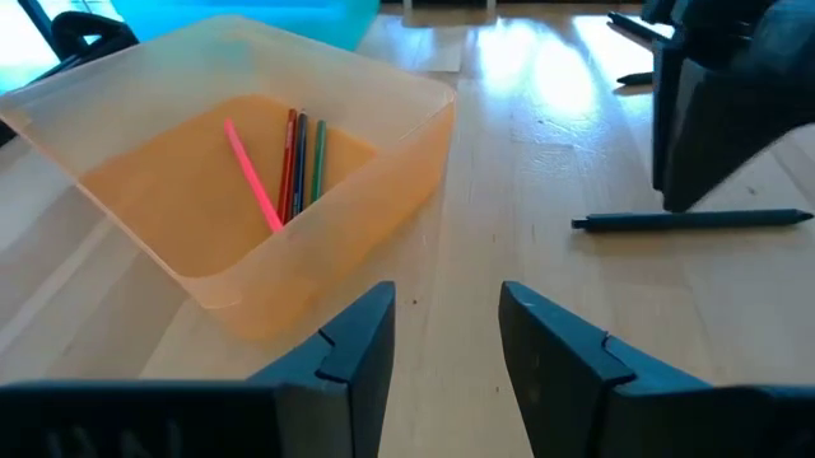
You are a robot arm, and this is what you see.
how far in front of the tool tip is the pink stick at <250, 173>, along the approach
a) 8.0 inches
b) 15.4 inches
a
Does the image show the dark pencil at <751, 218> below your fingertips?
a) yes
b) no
b
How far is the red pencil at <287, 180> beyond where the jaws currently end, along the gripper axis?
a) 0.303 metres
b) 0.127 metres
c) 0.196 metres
c
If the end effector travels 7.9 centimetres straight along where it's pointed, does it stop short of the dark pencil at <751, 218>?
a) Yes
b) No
a
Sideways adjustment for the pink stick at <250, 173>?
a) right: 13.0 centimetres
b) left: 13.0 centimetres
b
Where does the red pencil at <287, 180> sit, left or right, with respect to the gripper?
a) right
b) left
b
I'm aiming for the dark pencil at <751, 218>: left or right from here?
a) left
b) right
b
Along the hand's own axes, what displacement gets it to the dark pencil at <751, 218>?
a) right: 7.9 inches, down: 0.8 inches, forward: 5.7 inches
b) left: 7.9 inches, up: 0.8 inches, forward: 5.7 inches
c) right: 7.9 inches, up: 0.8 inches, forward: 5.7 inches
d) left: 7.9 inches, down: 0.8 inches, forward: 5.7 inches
a
